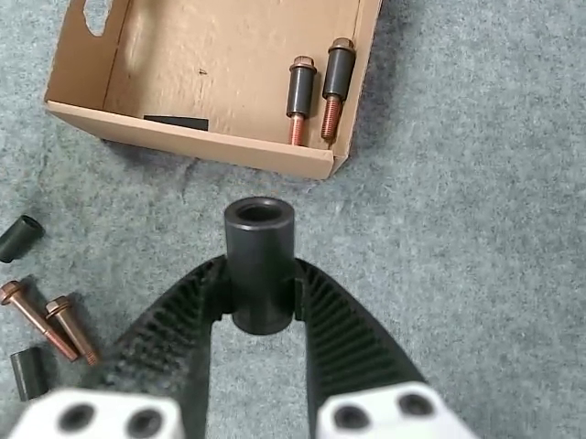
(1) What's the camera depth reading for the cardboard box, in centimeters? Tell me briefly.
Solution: Roughly 26.1 centimeters.
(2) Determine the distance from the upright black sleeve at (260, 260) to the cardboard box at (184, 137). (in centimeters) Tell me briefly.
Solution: Around 16.3 centimeters.
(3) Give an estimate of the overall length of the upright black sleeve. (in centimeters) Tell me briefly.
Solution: About 4.4 centimeters.
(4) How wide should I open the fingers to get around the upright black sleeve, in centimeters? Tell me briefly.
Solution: Roughly 2.1 centimeters.
